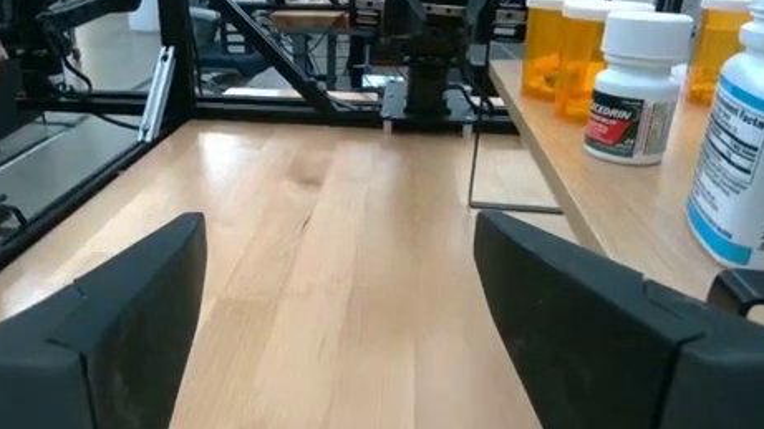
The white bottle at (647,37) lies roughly 19.6cm from the fingertips.
